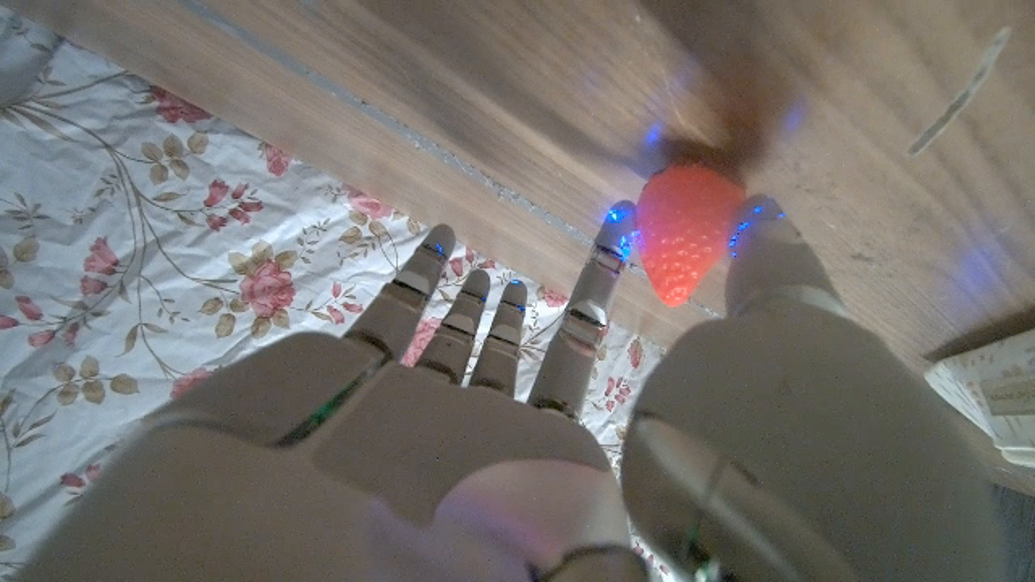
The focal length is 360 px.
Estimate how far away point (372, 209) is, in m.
0.458
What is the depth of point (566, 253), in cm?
33.3
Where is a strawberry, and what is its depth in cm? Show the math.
Location: (691, 199)
Endpoints: (638, 211), (722, 253)
Size in the image = √((722 − 638)² + (253 − 211)²) = 94 px
True size ≈ 3.2 cm
Depth = focal length × true size / size in the image = 360 × 3.2 / 94 = 12.3 cm
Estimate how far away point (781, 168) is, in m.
0.127
